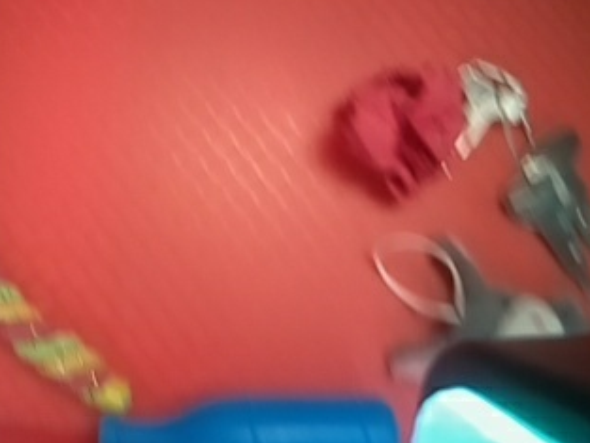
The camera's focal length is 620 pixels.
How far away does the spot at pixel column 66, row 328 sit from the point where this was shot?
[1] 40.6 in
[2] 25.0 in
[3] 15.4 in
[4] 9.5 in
4
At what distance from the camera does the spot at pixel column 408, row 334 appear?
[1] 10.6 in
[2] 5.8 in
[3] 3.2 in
1
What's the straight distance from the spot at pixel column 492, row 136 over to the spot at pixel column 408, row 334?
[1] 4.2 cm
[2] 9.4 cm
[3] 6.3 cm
2
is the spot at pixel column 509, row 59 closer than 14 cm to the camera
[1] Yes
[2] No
2
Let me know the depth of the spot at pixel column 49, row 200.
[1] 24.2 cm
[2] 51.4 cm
1
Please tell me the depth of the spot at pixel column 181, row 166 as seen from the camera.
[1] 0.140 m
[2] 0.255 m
2
